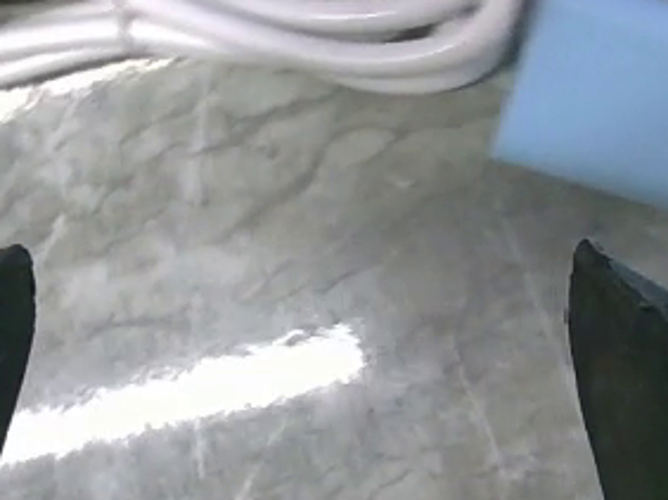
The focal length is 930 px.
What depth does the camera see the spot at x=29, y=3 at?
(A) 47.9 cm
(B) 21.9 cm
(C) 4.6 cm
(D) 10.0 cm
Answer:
B
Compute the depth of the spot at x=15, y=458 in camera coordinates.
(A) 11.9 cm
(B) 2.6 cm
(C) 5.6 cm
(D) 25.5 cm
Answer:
D
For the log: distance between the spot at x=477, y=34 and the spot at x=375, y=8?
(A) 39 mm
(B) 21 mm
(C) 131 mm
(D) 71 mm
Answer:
B
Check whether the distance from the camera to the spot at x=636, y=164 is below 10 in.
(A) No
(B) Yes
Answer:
B
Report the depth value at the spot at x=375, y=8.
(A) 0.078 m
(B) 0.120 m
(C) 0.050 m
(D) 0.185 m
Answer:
D
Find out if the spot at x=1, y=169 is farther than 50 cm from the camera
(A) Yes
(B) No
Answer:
B
